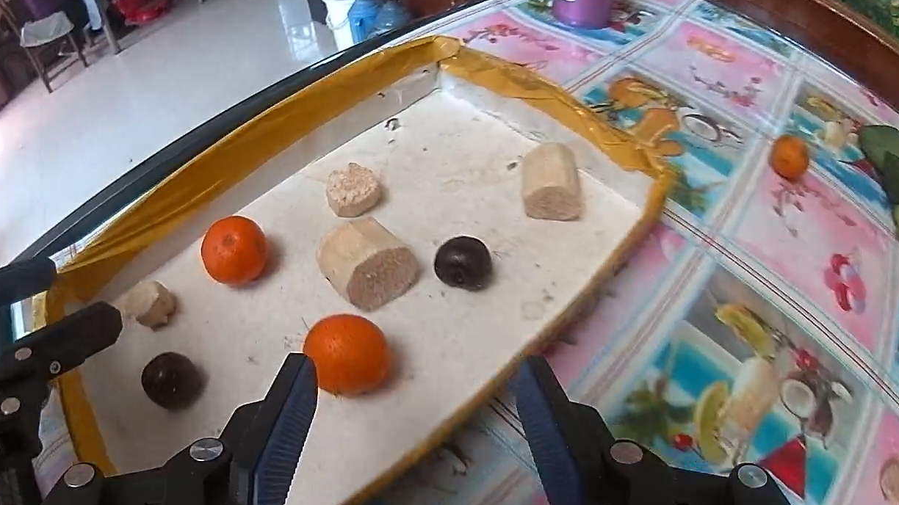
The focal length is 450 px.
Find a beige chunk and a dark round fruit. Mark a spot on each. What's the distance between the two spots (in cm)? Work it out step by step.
Beige chunk: at (367, 264), depth ≈ 19.2 cm
Dark round fruit: at (460, 261), depth ≈ 20.1 cm
Gap in the image plane ≈ 4.1 cm
Depth gap = 20.1 - 19.2 = 0.9 cm
Total distance = sqrt(gap in the image plane^2 + depth gap^2) = sqrt(4.1^2 + 0.9^2) = 4.2 cm
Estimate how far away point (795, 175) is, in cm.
22.7
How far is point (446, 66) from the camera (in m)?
0.283
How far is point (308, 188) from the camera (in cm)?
26.4
